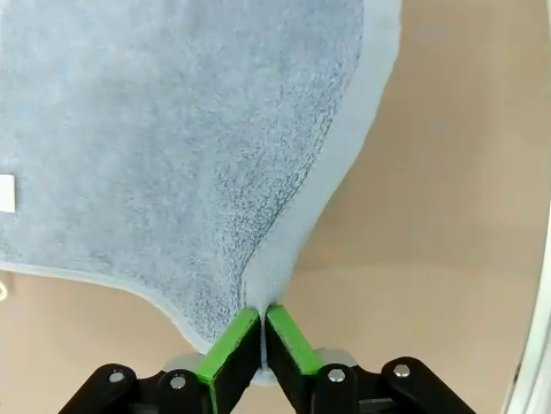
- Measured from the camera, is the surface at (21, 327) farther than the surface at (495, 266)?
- yes
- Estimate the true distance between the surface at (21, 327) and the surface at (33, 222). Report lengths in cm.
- ~10.8 centimeters
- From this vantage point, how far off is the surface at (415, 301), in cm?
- ~27.5 centimeters
